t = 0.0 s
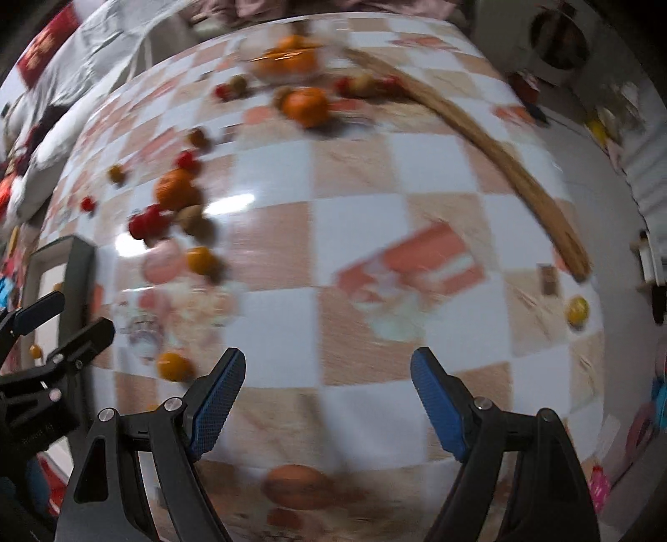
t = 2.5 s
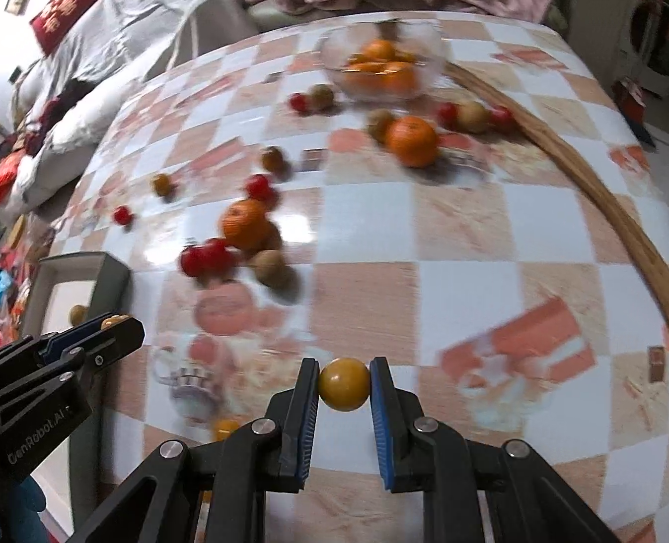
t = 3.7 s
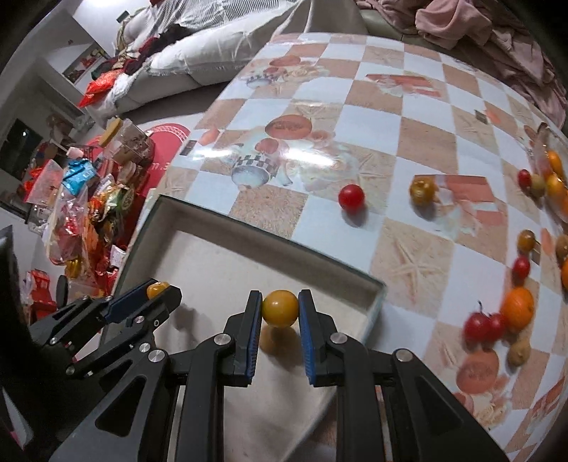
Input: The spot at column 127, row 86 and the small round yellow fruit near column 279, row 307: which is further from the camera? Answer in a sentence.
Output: Of the spot at column 127, row 86 and the small round yellow fruit near column 279, row 307, the camera is farther from the spot at column 127, row 86.
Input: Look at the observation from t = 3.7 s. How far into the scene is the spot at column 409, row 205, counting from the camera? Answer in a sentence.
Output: The image puts the spot at column 409, row 205 at a depth of 155 mm.
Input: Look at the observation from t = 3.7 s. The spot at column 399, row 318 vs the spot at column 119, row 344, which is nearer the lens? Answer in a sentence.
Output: When the spot at column 399, row 318 and the spot at column 119, row 344 are compared by distance to the camera, the closer is the spot at column 119, row 344.
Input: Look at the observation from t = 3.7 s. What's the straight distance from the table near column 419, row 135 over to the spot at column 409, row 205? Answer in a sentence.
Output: The segment joining the table near column 419, row 135 and the spot at column 409, row 205 has a length of 87 mm.
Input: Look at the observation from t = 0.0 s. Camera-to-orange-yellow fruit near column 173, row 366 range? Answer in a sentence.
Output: The camera sees the orange-yellow fruit near column 173, row 366 at a depth of 148 mm.
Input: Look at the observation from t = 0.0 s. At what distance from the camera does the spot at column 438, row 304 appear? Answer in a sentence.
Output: The z-distance from the camera to the spot at column 438, row 304 is 155 mm.
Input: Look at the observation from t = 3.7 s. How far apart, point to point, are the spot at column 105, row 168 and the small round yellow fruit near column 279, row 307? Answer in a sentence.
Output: The segment joining the spot at column 105, row 168 and the small round yellow fruit near column 279, row 307 has a length of 847 mm.
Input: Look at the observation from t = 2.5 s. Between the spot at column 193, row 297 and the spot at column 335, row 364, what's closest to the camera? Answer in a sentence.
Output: Out of the spot at column 193, row 297 and the spot at column 335, row 364, closest to the camera is the spot at column 335, row 364.
